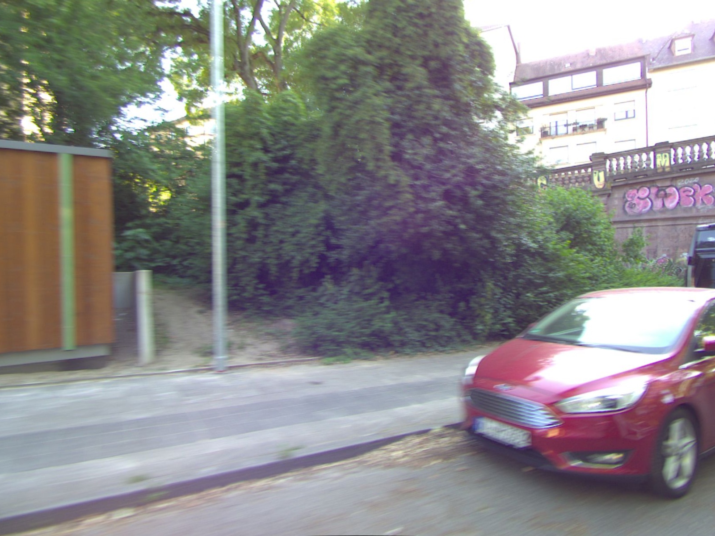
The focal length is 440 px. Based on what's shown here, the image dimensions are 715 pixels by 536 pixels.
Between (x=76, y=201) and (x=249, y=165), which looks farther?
(x=249, y=165)

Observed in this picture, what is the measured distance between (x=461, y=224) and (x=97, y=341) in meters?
5.98

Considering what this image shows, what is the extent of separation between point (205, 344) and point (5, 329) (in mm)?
2641

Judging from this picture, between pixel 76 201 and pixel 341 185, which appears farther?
pixel 341 185

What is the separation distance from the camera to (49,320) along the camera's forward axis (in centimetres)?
616

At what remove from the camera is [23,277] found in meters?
6.02

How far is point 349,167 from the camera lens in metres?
8.62

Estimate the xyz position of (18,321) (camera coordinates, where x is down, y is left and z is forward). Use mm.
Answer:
(703, 4584, 6019)

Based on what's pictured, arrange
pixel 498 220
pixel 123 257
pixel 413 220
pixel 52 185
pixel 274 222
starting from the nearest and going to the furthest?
pixel 52 185 → pixel 413 220 → pixel 498 220 → pixel 274 222 → pixel 123 257

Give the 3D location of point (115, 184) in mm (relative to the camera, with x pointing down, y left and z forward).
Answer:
(-2250, 6816, 12505)

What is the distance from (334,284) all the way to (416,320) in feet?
5.94

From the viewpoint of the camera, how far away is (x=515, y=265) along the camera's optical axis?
11.6 m

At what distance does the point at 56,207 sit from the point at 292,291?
4.56m

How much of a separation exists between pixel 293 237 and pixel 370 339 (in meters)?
2.66

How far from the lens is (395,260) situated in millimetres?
9379

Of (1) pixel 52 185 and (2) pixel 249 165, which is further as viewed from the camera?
(2) pixel 249 165

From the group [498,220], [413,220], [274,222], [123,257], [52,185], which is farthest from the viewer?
[123,257]

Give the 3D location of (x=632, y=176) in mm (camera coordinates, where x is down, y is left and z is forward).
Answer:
(-4170, -13064, 20787)

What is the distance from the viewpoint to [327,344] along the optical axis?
303 inches

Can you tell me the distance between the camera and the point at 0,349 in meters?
5.97

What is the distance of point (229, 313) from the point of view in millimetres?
8990

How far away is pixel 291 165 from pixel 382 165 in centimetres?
359

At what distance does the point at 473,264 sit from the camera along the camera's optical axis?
35.2 feet
